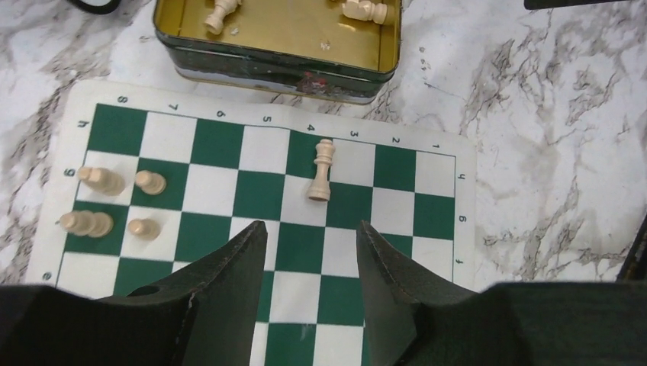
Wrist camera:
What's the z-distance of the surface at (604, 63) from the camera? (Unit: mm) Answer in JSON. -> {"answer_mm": 343}
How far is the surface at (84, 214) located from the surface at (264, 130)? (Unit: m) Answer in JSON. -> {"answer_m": 0.134}
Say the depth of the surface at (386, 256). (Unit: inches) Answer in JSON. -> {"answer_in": 4.0}
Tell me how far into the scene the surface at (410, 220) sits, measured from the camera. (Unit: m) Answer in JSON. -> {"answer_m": 0.276}
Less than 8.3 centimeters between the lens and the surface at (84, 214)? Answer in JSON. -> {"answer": false}
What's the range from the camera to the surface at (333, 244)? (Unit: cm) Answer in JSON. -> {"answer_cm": 26.2}
